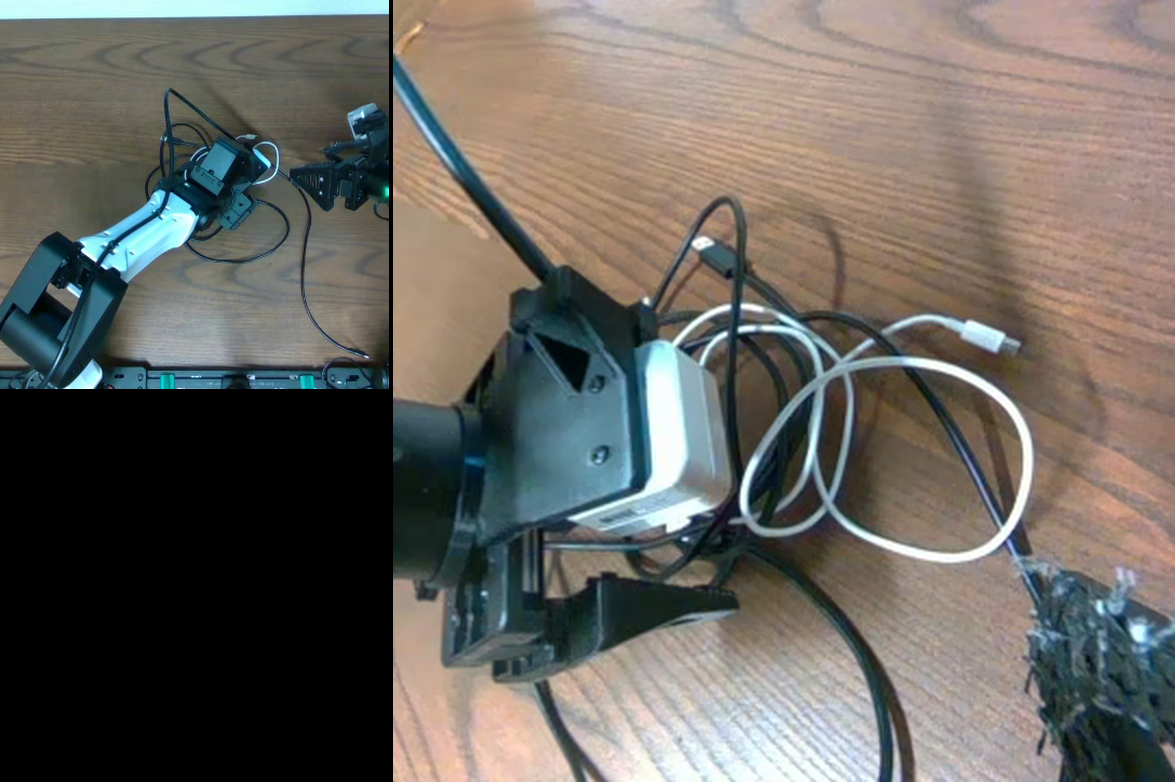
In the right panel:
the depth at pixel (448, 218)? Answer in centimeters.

Somewhere near 56.9 cm.

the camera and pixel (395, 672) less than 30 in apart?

Yes

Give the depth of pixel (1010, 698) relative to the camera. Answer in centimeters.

About 25.8 cm.

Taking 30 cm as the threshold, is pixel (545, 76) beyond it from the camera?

Yes

